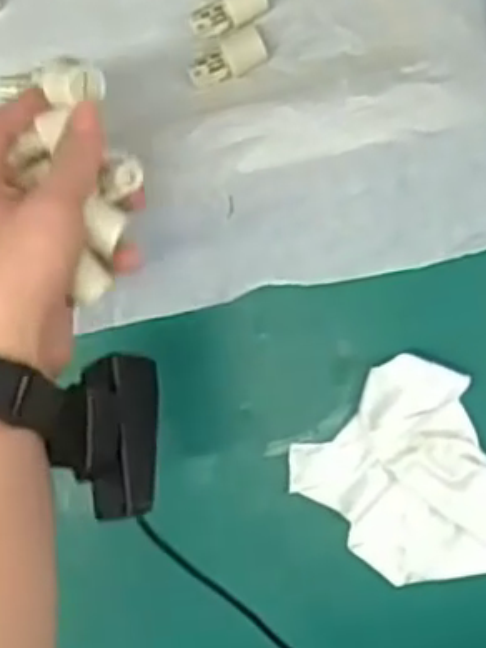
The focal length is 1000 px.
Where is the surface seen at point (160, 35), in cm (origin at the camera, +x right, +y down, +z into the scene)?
(-4.6, -16.1, 56.5)

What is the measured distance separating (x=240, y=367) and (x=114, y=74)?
0.584 feet

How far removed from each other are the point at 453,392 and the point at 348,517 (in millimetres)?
89

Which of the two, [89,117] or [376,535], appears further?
[376,535]

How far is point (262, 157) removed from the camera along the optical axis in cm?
54.5

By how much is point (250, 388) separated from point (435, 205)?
0.142 meters

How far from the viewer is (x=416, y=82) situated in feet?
1.716

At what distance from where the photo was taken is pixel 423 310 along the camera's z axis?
55.1 cm

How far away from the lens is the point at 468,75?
529 mm

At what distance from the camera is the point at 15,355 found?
0.413 m

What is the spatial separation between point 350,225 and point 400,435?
0.384 feet

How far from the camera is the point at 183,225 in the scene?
1.806 feet

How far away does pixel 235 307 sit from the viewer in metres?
0.559

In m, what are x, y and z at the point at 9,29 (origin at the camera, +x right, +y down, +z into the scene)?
(-0.134, -0.168, 0.576)

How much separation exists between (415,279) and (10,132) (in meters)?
0.226

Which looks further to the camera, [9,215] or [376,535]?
[376,535]

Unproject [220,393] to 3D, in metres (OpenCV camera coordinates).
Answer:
(-0.012, 0.039, 0.556)

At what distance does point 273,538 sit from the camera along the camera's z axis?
21.54 inches

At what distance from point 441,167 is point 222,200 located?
119mm

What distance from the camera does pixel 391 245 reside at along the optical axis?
54.7 cm

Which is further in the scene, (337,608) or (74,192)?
(337,608)
